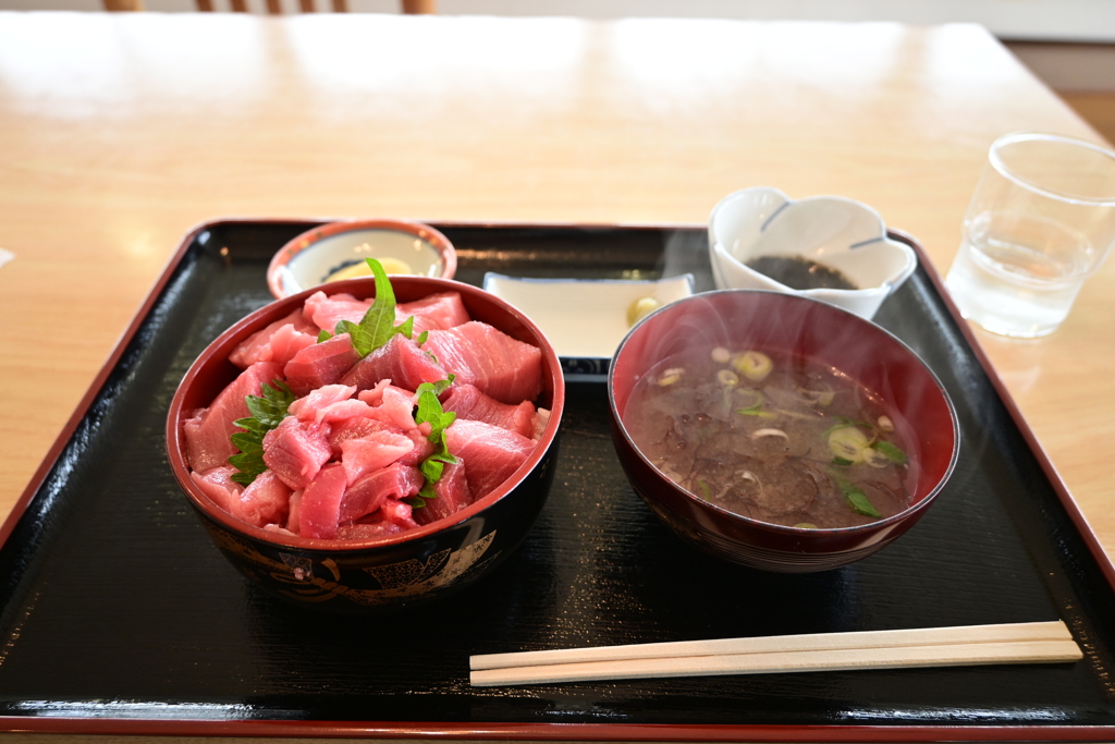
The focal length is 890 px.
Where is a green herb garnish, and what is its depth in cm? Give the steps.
Position in the image: (435, 436)
Endpoints: (424, 505), (439, 379)
Apparent size = sqrt((439 - 424)^2 + (505 - 379)^2) = 127 px
True size ≈ 4.2 cm
Distance from the camera = focal length * true size / apparent size = 890 * 4.2 / 127 = 29.4 cm
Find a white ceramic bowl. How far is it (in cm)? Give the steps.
Position in the image: (808, 240)
Endpoints: (708, 227), (916, 267)
Apparent size = sqrt((916 - 708)^2 + (267 - 227)^2) = 212 px
True size ≈ 10.5 cm
Distance from the camera = focal length * true size / apparent size = 890 * 10.5 / 212 = 44.1 cm
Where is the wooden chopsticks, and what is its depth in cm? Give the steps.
Position in the image: (786, 656)
Endpoints: (474, 669), (1071, 638)
Apparent size = sqrt((1071 - 474)^2 + (669 - 638)^2) = 598 px
True size ≈ 19.9 cm
Distance from the camera = focal length * true size / apparent size = 890 * 19.9 / 598 = 29.6 cm
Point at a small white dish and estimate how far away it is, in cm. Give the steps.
Position in the image: (585, 310)
Endpoints: (484, 288), (691, 292)
Apparent size = sqrt((691 - 484)^2 + (292 - 288)^2) = 207 px
True size ≈ 10.3 cm
Distance from the camera = focal length * true size / apparent size = 890 * 10.3 / 207 = 44.3 cm
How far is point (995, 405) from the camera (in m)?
0.386
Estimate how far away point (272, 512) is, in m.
0.282
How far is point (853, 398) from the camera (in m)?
0.359
